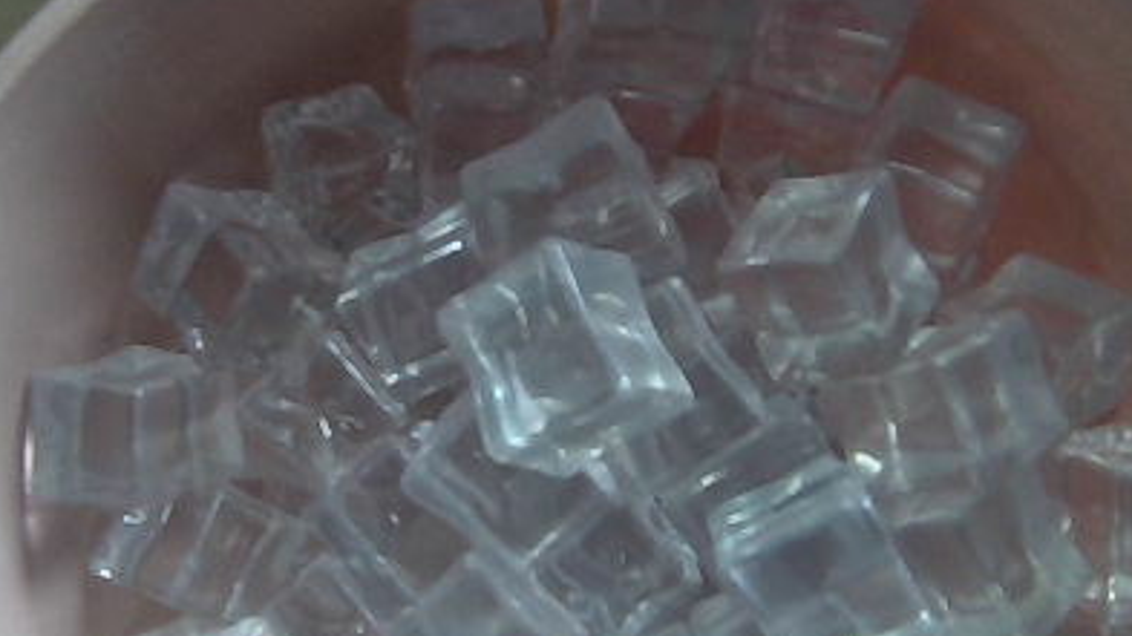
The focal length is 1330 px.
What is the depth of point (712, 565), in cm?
18.8
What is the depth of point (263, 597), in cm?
20.4
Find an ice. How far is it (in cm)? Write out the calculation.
Position in the image: (554, 335)
Edge pixels: (512, 259), (603, 448)
Size in pixels = √((603 - 512)² + (448 - 259)²) = 210 px
Real size ≈ 2.8 cm
Distance = focal length · real size / size in pixels = 1330 · 2.8 / 210 = 17.7 cm
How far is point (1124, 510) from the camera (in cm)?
19.0
